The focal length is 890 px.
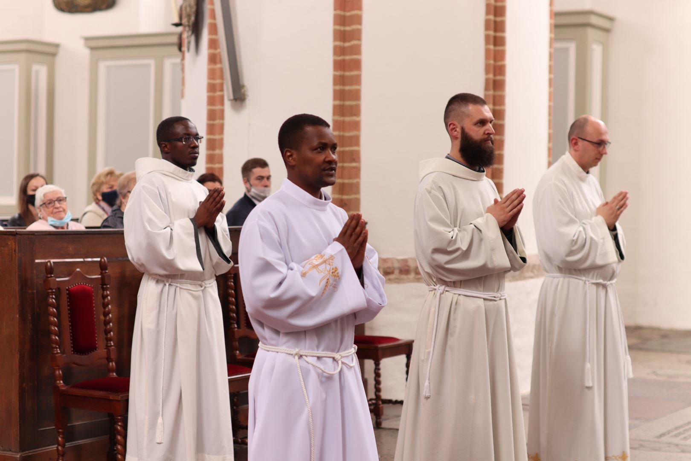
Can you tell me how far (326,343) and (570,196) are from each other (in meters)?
2.57

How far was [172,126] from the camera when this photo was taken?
4711mm

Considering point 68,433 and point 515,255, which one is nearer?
point 515,255

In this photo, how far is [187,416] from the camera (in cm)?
455

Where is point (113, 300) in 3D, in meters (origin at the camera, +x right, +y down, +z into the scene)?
(-1.37, 0.41, 5.28)

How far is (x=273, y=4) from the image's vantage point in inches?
281

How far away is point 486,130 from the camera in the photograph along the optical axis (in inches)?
168

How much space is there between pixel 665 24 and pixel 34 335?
30.8 ft

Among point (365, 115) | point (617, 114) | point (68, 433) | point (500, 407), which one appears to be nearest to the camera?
point (500, 407)

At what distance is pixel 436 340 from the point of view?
13.7 ft

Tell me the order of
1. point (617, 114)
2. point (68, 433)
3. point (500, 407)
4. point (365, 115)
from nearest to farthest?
1. point (500, 407)
2. point (68, 433)
3. point (365, 115)
4. point (617, 114)

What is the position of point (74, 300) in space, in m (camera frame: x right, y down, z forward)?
(-1.48, 0.38, 4.86)

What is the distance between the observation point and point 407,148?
6.90 meters

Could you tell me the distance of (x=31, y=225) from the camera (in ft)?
20.0

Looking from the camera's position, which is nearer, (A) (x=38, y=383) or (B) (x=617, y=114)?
(A) (x=38, y=383)

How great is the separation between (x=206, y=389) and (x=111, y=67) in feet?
29.4

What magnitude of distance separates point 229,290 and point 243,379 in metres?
0.80

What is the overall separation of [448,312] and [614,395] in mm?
1428

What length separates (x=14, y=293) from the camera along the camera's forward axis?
477 cm

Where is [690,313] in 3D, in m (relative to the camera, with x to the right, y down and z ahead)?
(4.47, 1.08, 11.54)

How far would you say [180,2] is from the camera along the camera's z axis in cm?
1190

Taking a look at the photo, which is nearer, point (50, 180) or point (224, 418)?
point (224, 418)

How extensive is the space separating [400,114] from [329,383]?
411cm
